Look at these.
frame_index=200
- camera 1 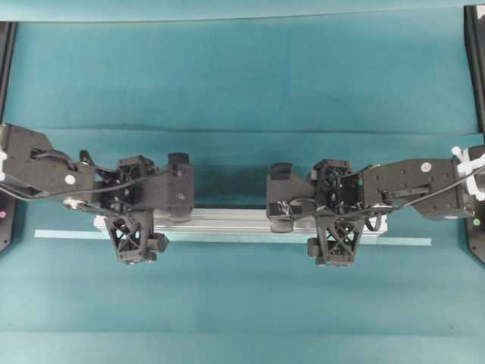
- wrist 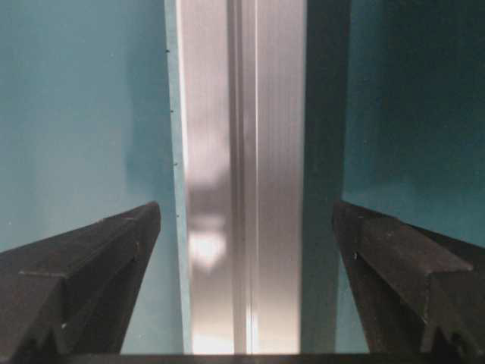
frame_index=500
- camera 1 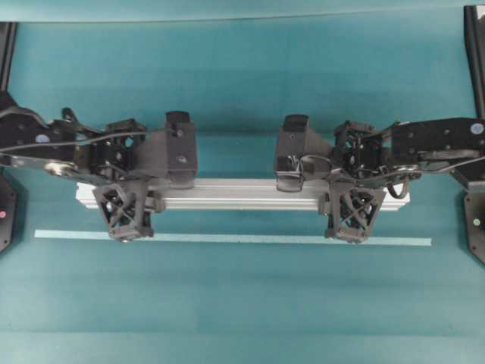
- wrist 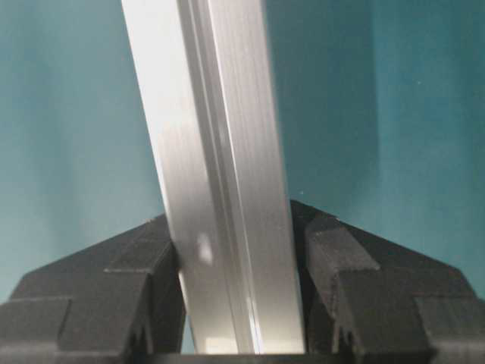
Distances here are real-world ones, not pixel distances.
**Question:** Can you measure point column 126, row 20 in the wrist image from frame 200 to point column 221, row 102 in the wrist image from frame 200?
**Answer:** approx. 6.5 centimeters

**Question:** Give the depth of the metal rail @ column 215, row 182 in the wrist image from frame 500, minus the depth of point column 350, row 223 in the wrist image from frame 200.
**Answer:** -2.4 centimeters

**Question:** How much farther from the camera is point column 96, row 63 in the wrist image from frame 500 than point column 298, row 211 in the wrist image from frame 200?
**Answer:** 13.1 centimeters

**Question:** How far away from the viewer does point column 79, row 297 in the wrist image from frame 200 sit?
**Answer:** approx. 10.1 centimeters

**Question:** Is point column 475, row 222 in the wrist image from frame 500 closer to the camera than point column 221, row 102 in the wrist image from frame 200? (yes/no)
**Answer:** no

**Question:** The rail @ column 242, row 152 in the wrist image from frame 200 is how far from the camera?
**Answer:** approx. 12.5 centimeters

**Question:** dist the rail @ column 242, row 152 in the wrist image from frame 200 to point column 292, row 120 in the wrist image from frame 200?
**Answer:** approx. 1.5 centimeters

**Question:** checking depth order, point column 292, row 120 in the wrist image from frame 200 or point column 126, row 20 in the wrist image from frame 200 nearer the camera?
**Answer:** point column 292, row 120 in the wrist image from frame 200

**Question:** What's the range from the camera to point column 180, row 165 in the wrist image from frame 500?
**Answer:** approx. 11.6 centimeters

